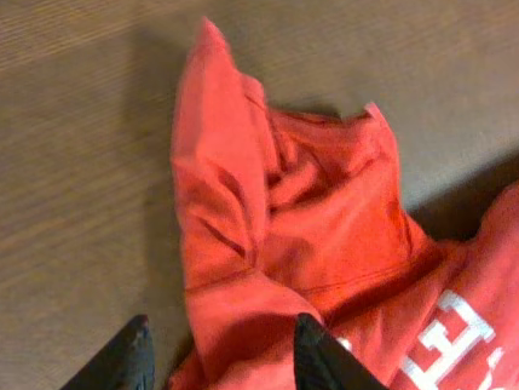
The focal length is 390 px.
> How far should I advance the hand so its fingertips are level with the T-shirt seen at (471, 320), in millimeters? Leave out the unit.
90
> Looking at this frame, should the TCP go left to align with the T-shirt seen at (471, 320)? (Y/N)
N.
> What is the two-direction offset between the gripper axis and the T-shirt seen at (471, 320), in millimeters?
right 134, down 82
